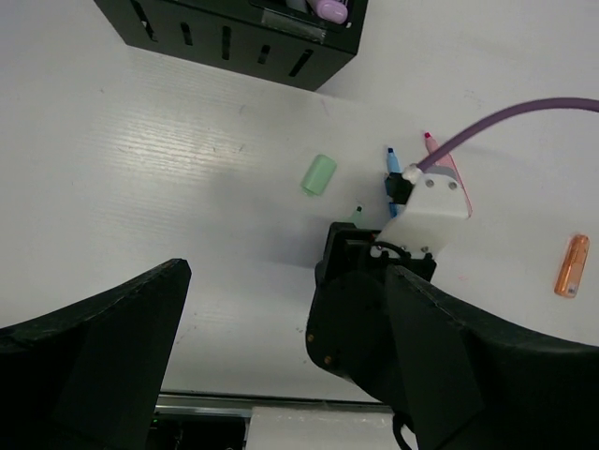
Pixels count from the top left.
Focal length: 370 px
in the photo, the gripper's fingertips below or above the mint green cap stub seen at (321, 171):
Below.
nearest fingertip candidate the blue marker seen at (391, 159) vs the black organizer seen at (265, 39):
The black organizer.
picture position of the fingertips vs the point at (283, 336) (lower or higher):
Higher.
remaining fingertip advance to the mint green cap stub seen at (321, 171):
0.21 meters.
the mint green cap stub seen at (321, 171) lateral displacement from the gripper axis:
0.03 meters right.
